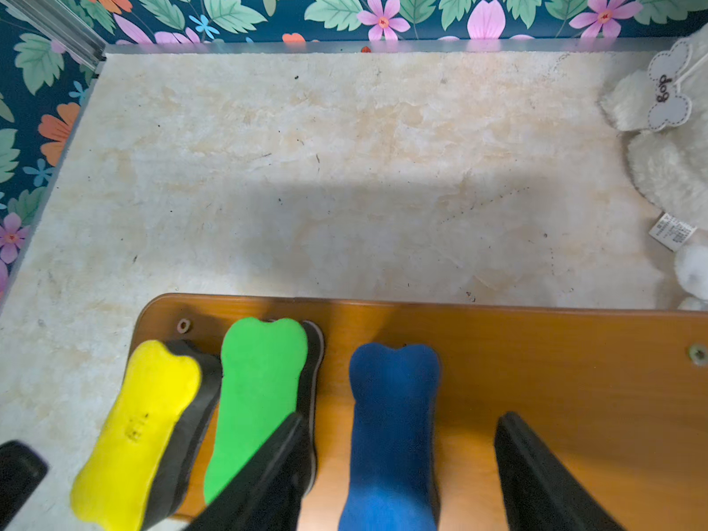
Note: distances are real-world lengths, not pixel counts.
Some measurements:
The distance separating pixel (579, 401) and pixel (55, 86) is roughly 29.4 in.
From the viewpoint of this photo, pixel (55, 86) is 20.3 in away.
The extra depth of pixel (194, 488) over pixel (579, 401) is 1.6 in.
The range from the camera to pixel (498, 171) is 11.0 in.
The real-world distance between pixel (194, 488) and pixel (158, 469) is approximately 1.0 in.
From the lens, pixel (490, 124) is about 11.5 in away.
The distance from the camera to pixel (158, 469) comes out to 5.3 in.
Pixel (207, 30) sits 17.4 in from the camera.
